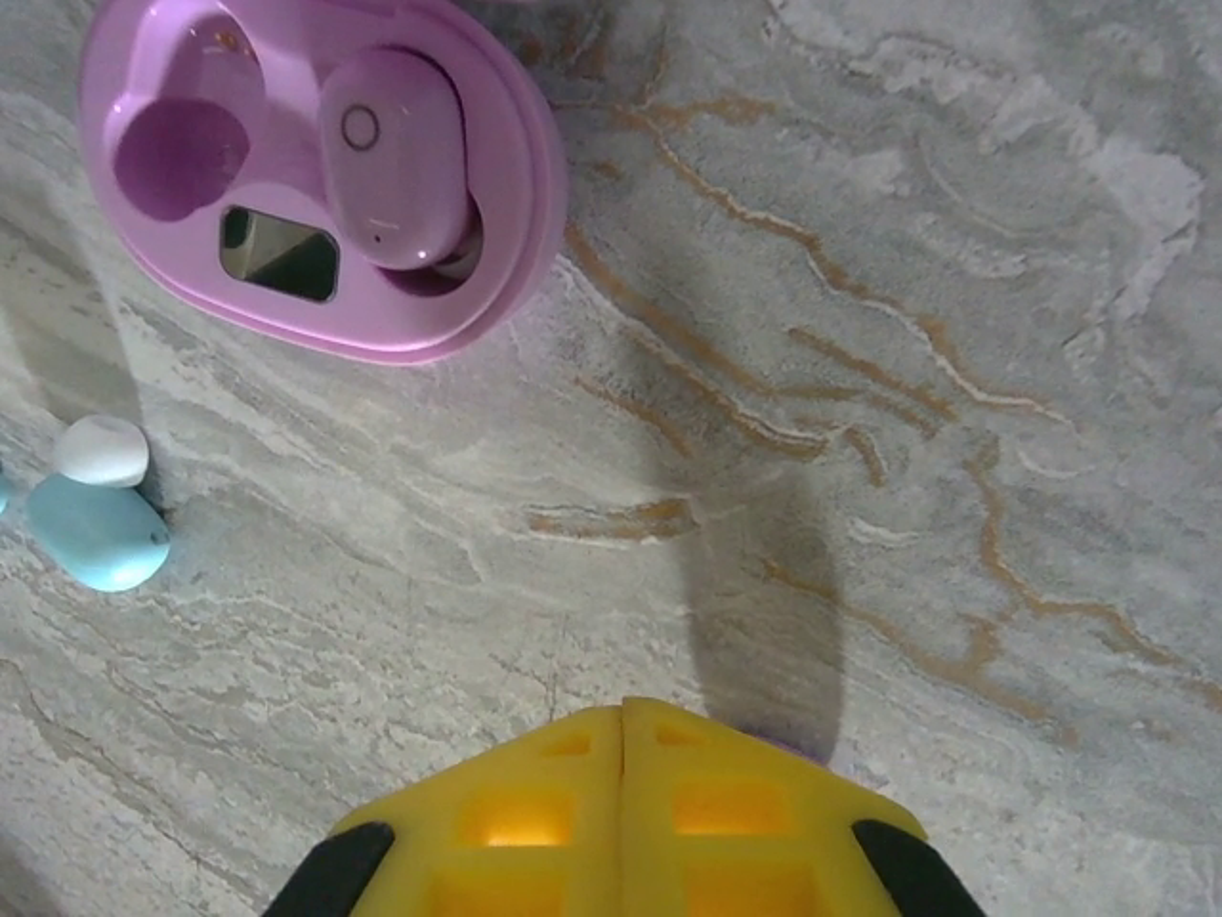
Assess: is the pink earbud narrow enough for a finger spread of 3 centimetres?
A: No
B: Yes
B
left or right: which way must the pink earbud shift to be centred horizontally in the frame?
A: right
B: left
A
Considering only horizontal position, should the pink charging case @ (337, 172) be moved right or left to be centred in the frame?
A: right
B: left
A
